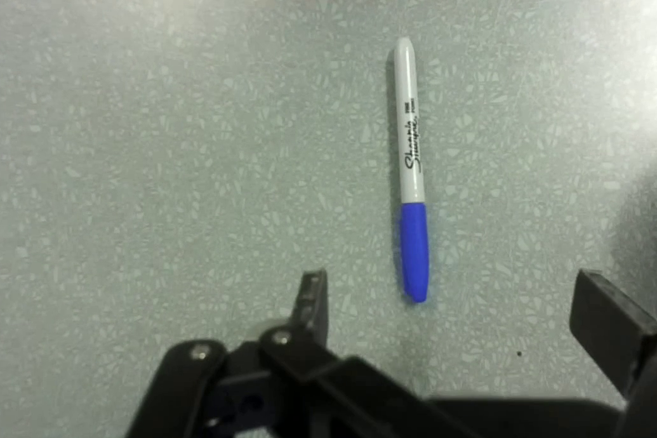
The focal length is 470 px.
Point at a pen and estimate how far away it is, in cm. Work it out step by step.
Location: (411, 178)
Endpoints: (406, 37), (416, 303)
Apparent size = sqrt((416 - 406)^2 + (303 - 37)^2) = 266 px
Real size: about 14.2 cm
Distance = focal length * real size / apparent size = 470 * 14.2 / 266 = 25.1 cm
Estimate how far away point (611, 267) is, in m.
0.243
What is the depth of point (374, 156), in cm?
25.7
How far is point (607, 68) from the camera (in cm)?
24.0
